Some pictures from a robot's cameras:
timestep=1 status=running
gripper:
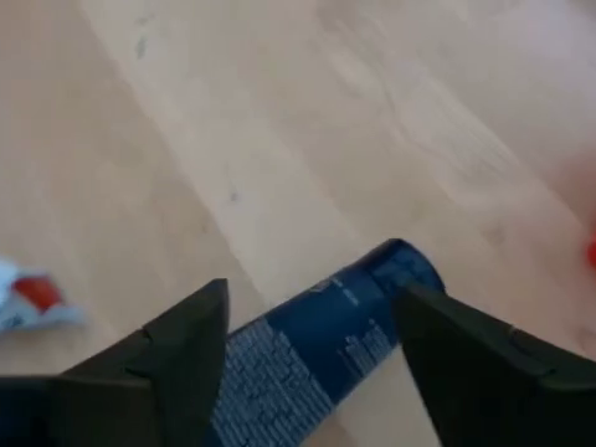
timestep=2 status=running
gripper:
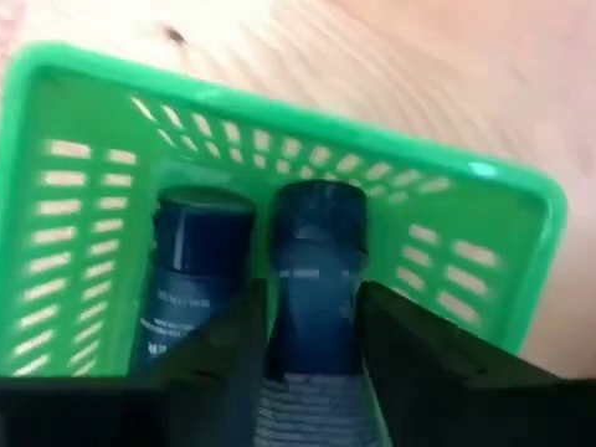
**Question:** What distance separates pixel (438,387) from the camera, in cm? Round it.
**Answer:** 7

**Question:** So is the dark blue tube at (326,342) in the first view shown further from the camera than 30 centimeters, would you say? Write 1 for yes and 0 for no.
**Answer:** 0

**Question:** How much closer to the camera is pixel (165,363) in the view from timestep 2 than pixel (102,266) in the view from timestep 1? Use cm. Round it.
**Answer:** 8

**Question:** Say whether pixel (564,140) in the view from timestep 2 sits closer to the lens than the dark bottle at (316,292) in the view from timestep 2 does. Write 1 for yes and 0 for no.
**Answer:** 0

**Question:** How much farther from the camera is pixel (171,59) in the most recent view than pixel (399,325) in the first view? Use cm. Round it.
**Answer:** 3

